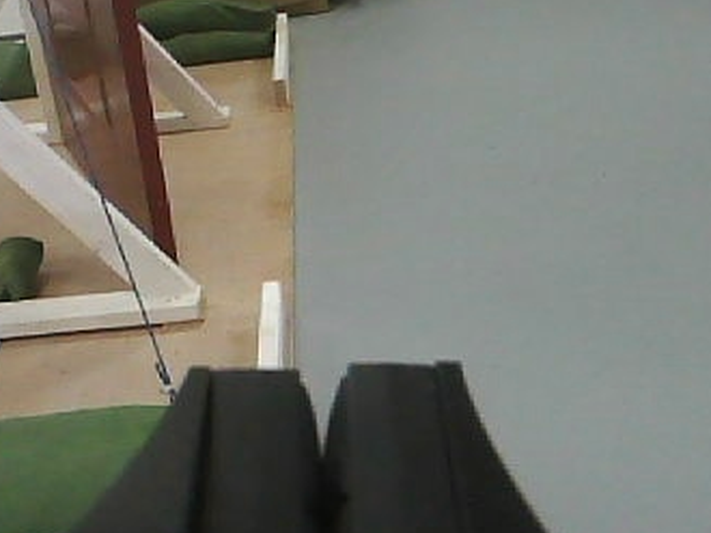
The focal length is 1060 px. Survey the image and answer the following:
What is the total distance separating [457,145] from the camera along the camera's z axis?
2431 millimetres

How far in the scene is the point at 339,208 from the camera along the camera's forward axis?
2.209 meters

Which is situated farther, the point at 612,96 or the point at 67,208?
the point at 612,96

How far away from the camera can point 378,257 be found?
2.004 m

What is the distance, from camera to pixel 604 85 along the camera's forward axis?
105.77 inches

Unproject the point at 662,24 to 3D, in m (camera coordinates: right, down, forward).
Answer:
(0.892, -0.701, 3.074)

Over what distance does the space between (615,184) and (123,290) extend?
39.62 inches

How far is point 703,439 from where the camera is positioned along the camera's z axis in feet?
4.831

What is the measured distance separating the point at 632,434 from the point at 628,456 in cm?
4.9

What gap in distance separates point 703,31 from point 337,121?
111.7 centimetres

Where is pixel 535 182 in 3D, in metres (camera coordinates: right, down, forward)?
(0.377, -0.177, 2.231)

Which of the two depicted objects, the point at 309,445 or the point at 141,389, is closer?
the point at 309,445

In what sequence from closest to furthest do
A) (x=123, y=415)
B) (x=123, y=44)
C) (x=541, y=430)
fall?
(x=123, y=415), (x=541, y=430), (x=123, y=44)

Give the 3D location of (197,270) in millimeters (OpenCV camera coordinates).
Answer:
(-296, 8, 1992)

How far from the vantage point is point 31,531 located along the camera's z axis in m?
1.221

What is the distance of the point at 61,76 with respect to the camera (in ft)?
7.663

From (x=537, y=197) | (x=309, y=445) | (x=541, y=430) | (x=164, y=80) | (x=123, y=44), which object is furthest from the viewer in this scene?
(x=164, y=80)

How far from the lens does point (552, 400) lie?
5.178 ft

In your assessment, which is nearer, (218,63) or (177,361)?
(177,361)

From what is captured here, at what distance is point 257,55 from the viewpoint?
3095 mm

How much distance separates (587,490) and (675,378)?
28.5 centimetres

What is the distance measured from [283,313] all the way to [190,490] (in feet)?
5.425

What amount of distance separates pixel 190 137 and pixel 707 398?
1.473m
